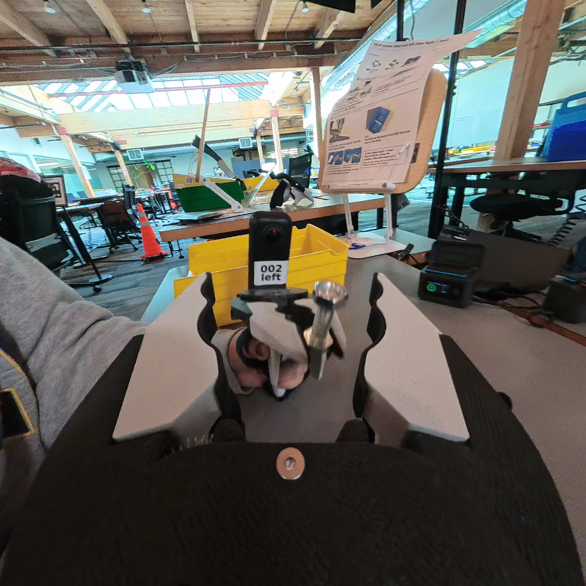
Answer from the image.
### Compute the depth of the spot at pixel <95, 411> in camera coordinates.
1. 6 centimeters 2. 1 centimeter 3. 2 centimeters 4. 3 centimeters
1

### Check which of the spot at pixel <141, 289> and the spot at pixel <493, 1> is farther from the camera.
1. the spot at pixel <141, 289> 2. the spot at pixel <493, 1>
2

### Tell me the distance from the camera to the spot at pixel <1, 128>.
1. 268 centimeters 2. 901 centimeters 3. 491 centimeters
3

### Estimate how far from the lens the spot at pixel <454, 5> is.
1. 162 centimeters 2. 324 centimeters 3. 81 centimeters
2

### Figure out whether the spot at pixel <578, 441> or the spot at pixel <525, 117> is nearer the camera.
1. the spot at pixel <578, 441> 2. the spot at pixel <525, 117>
1

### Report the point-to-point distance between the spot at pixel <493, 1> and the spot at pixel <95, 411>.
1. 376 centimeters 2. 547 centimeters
2

